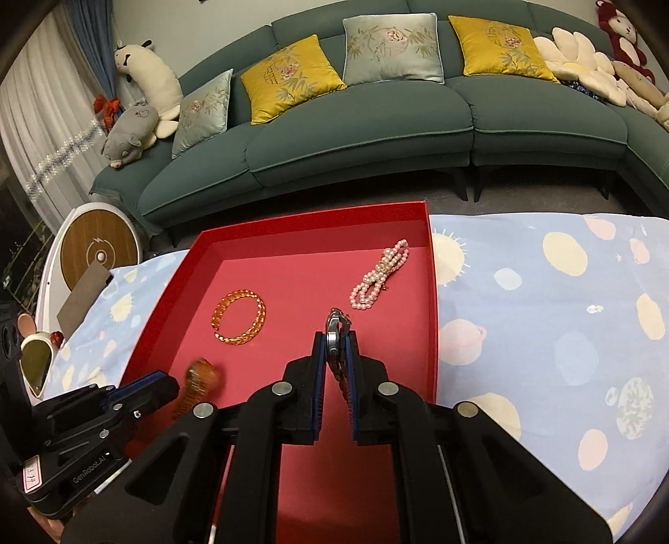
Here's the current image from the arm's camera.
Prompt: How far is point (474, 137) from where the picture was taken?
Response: 0.577 m

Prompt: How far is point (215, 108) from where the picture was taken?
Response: 0.954 m

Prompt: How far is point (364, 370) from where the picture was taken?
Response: 0.091 m

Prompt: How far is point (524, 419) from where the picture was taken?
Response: 0.105 m

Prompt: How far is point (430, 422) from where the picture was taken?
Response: 0.060 m

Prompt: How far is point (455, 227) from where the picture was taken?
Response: 0.221 m

